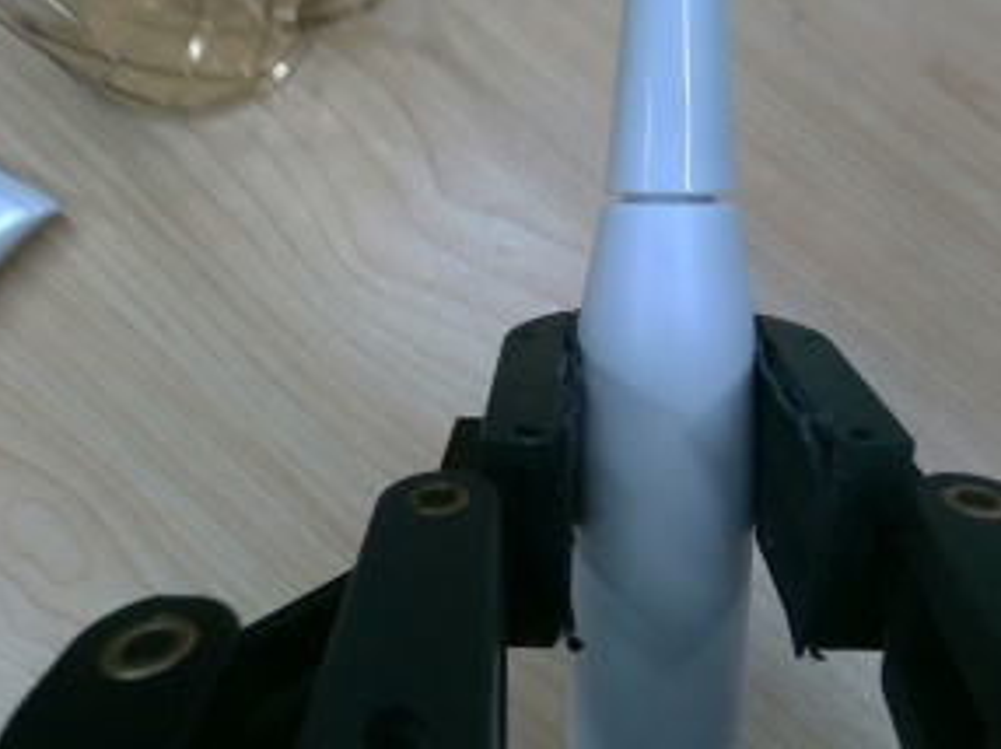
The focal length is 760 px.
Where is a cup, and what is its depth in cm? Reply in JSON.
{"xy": [169, 1], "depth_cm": 16.3}
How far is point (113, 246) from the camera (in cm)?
18.7
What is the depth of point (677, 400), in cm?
8.8
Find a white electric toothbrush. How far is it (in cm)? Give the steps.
Location: (663, 313)
Edge pixels: (579, 327), (750, 331)
Span in the image = sqrt((750 - 579)^2 + (331 - 327)^2) = 171 px
Actual span: about 2.1 cm
Distance = focal length * actual span / span in the image = 760 * 2.1 / 171 = 9.3 cm
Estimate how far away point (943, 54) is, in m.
0.194
